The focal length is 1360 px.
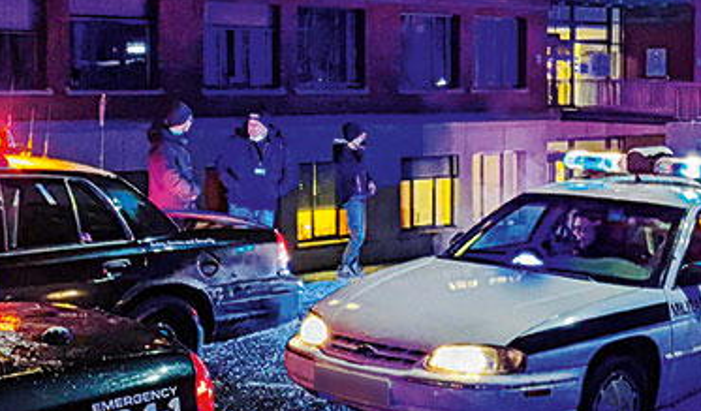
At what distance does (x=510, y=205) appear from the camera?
9349 mm

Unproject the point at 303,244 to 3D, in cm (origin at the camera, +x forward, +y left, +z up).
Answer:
(2062, 71, -60)

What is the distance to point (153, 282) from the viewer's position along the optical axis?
30.7 feet

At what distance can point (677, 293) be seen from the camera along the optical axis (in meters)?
8.09

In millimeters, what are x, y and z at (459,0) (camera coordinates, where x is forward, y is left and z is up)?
(24384, -1950, 3654)

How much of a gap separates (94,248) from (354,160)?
8177 mm

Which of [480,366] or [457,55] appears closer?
[480,366]

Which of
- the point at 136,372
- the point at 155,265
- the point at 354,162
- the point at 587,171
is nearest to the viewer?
the point at 136,372

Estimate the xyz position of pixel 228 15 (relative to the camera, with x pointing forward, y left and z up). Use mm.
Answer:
(21144, 1871, 2914)

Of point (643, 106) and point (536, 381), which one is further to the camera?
point (643, 106)

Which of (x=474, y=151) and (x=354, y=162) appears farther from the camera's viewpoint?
(x=474, y=151)

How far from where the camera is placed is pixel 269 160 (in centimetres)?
1736

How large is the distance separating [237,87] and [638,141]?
1354 centimetres

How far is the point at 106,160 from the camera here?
19.2 m

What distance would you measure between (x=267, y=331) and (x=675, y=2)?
26.1 meters

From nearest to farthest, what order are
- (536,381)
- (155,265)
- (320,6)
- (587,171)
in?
1. (536,381)
2. (155,265)
3. (587,171)
4. (320,6)

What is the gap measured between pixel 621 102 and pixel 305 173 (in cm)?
1452

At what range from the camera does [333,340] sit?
7855mm

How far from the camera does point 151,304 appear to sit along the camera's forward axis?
9464mm

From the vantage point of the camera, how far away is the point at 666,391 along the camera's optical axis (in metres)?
8.01

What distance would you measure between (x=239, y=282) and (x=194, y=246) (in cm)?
53

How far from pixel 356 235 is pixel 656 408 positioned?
953 cm

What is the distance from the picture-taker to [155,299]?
950 centimetres
